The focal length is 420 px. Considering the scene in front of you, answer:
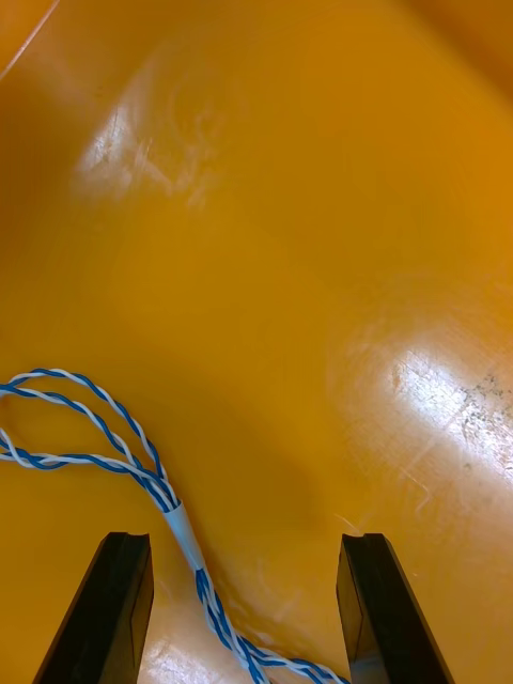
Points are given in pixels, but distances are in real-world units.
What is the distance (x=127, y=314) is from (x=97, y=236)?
2.3 centimetres

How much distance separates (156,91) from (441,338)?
0.102 metres

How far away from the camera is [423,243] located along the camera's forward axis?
11.4 centimetres

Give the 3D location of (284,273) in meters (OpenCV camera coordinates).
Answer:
(0.010, -0.019, 0.115)

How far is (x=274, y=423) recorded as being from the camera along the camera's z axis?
11.9 centimetres

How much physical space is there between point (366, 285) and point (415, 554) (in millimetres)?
80

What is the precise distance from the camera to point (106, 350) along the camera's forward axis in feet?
0.384

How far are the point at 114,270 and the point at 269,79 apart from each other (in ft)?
0.215

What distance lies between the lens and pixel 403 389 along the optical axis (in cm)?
11.8

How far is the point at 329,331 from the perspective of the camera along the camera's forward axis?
0.117 metres

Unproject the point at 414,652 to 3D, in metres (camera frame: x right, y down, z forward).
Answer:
(0.028, 0.052, 0.070)

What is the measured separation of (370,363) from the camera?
0.385 ft

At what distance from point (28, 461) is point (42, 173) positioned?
0.080 meters

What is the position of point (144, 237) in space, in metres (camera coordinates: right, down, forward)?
(-0.028, -0.028, 0.115)

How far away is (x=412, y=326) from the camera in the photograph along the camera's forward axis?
116 millimetres

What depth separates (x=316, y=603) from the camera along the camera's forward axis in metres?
0.124

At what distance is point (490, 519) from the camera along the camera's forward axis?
12.2 cm
